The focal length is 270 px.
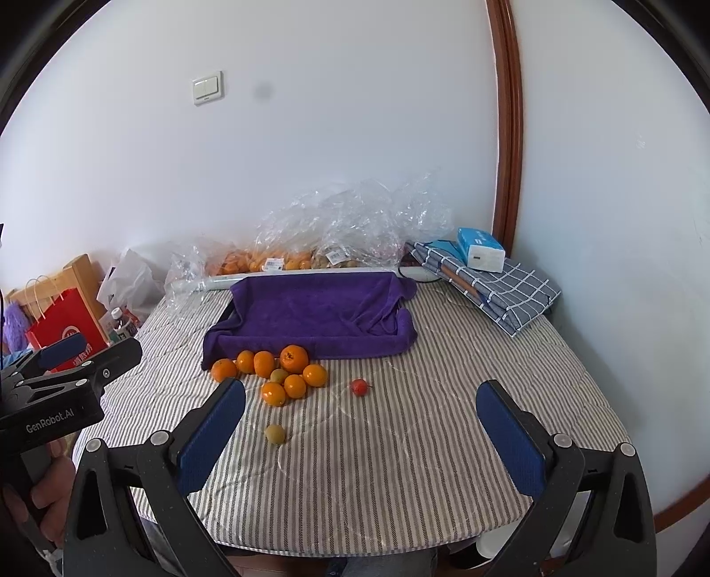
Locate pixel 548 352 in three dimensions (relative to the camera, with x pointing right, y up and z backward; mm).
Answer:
(333, -88, -395)

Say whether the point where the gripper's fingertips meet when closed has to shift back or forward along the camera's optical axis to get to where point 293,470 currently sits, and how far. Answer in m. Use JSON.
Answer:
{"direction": "forward", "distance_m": 0.136}

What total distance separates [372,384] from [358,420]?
63 mm

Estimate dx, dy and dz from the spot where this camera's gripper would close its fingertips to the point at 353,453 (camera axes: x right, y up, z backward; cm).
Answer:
(-0.9, -13.9, -15.6)

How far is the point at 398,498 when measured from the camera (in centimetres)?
23.5

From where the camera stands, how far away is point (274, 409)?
33.7 centimetres

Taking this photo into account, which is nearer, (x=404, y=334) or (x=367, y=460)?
(x=367, y=460)

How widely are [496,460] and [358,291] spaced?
15.85 inches

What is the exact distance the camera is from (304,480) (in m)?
0.26

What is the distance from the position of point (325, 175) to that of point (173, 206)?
45.8cm

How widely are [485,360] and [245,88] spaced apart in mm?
806

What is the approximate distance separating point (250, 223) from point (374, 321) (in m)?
0.46

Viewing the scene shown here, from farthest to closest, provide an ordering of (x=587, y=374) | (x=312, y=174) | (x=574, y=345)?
(x=312, y=174) → (x=574, y=345) → (x=587, y=374)

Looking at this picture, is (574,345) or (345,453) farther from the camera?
(574,345)

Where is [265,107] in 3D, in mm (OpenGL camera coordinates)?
(-236, 487, -527)

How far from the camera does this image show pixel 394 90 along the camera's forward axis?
1.740 feet

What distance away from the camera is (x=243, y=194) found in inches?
25.33

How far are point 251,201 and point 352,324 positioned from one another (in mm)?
455

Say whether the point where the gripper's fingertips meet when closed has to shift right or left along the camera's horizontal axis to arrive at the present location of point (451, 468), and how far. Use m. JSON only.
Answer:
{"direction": "right", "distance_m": 0.103}

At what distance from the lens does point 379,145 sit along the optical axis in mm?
609

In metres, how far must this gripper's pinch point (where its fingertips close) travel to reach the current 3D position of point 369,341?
0.27

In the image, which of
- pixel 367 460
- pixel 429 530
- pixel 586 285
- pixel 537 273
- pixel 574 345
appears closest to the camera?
pixel 429 530

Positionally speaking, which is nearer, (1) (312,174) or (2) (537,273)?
(2) (537,273)

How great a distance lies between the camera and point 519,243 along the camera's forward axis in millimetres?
678

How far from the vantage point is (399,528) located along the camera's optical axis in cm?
20.5

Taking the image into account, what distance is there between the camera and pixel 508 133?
0.56m

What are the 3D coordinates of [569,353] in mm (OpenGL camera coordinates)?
(381, -94, -384)
